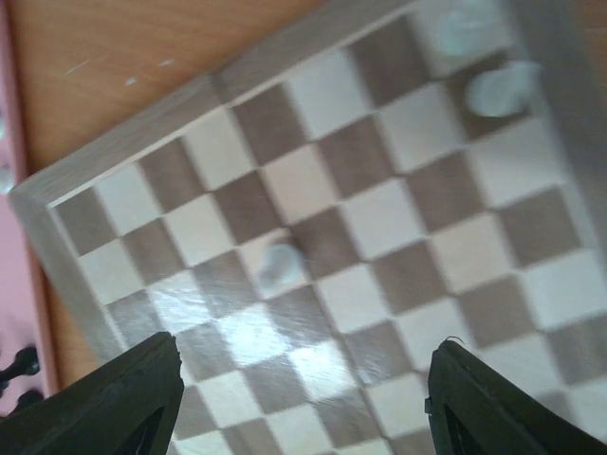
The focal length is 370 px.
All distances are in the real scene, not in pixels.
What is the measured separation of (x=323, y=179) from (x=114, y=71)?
13.9 centimetres

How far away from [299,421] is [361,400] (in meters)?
0.04

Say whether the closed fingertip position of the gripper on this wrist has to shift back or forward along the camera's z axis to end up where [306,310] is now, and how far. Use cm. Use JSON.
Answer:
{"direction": "forward", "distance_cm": 9.2}

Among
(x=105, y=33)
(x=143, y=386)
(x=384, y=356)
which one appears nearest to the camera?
(x=143, y=386)

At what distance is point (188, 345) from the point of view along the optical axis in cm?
20.5

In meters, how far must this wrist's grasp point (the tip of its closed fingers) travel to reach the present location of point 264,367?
0.11

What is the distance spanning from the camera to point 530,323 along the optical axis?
169 millimetres

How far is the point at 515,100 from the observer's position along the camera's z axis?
0.458ft

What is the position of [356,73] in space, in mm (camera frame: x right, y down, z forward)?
(23, -67, 162)

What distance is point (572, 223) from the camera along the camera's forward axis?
6.22 inches

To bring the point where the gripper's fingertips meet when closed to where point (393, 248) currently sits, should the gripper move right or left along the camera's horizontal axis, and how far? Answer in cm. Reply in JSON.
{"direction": "right", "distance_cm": 4.1}

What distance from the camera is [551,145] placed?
0.15m

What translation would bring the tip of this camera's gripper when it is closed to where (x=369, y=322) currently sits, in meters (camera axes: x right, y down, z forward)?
(0.031, 0.013, 0.087)

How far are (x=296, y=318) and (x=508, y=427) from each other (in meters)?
0.14

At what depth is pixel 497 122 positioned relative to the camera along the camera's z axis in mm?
156

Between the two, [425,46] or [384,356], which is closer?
[425,46]

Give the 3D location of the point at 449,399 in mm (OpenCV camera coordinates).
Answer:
(32, 38, 81)

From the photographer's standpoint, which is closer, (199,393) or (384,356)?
(384,356)

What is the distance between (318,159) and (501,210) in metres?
0.08

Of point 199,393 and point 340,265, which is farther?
point 199,393

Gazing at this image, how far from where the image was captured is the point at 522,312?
0.553 feet

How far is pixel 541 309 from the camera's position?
167 mm

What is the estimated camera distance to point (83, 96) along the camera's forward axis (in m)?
0.21

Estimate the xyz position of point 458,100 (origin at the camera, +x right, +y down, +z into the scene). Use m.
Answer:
(0.066, -0.054, 0.157)

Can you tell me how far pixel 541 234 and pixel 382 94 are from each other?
0.09 meters

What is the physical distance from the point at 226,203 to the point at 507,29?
0.470ft

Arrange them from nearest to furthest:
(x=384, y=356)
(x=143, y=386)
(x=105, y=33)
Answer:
1. (x=143, y=386)
2. (x=384, y=356)
3. (x=105, y=33)
